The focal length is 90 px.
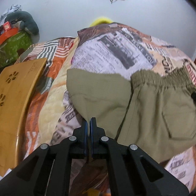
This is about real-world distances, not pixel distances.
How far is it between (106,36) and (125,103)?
296 millimetres

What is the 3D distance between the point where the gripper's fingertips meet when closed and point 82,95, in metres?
0.040

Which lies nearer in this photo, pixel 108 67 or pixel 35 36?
pixel 108 67

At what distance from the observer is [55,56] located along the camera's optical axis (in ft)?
1.487

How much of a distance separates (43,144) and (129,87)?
0.177 meters

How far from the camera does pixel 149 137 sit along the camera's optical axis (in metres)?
0.101

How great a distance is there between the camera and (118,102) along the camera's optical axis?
154mm

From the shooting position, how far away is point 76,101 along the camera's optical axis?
0.433ft

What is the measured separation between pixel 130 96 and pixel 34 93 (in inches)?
12.07

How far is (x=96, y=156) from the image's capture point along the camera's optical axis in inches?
2.59

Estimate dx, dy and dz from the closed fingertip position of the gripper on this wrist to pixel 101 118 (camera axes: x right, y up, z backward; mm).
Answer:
(18, 3, -7)

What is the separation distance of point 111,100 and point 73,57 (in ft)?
0.742

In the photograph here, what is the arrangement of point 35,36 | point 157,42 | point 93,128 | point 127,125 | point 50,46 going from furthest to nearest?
point 35,36, point 50,46, point 157,42, point 127,125, point 93,128

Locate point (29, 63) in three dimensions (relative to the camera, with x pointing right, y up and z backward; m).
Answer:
(-0.321, 0.163, -0.325)

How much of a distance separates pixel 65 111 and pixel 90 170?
10.4 centimetres

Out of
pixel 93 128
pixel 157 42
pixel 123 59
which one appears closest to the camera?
pixel 93 128

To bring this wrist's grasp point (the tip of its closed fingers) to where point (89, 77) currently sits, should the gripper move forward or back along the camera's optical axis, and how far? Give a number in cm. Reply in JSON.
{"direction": "forward", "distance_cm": 3.3}

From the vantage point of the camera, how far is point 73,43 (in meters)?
0.414

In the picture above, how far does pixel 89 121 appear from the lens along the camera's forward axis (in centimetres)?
11.6

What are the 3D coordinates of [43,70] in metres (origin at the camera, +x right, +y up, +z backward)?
(-0.228, 0.119, -0.330)

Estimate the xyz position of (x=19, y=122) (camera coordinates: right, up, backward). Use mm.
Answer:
(-211, -68, -177)

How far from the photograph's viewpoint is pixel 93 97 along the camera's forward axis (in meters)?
0.143

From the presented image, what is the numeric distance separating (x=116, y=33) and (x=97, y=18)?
33.56 inches

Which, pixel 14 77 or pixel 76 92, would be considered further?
pixel 14 77

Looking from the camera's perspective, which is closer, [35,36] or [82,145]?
[82,145]

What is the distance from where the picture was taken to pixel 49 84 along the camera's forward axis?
1.176 ft

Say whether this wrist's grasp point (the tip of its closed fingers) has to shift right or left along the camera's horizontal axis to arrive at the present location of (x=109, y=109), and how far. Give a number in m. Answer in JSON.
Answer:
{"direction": "right", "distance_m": 0.030}
